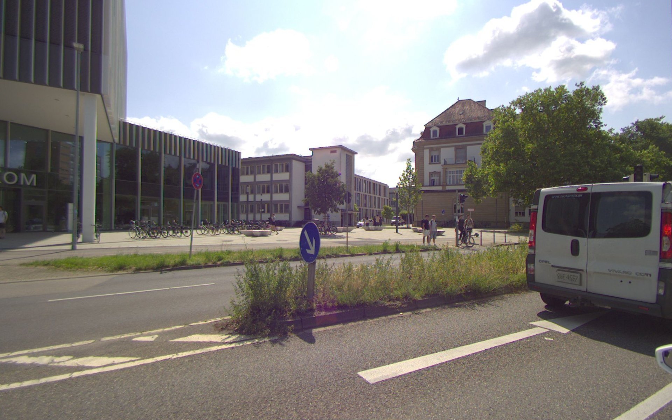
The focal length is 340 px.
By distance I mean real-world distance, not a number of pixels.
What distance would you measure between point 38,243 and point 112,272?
10.5 metres

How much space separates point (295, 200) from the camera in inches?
2261

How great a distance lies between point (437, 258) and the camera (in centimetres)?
728

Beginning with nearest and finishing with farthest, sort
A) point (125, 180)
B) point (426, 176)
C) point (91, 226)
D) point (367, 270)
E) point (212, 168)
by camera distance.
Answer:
1. point (367, 270)
2. point (91, 226)
3. point (125, 180)
4. point (212, 168)
5. point (426, 176)

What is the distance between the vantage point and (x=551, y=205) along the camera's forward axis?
19.2 ft

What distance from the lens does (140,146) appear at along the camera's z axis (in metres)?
34.5

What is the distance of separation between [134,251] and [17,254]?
13.7 feet

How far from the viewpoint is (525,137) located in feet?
127

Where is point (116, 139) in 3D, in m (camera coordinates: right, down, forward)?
(-20.78, -6.60, 32.28)

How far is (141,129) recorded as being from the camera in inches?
1360

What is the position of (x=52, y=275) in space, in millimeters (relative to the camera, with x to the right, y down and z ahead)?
(-7630, 1605, 9194)

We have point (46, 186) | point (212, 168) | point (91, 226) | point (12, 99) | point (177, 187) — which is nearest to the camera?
point (91, 226)

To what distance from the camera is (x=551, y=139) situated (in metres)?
40.3

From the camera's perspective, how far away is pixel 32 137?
102 ft

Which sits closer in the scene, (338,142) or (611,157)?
(611,157)

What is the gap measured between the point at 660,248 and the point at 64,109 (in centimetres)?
2976

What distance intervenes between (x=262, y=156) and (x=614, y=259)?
185 ft

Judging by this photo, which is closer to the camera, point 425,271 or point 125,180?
point 425,271

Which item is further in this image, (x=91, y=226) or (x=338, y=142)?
(x=338, y=142)

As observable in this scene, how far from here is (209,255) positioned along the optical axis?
12171 millimetres

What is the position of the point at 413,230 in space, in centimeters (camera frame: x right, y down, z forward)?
(695, 159, 3191)

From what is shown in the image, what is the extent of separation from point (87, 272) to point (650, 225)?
12.2m

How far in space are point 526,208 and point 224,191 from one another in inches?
1708
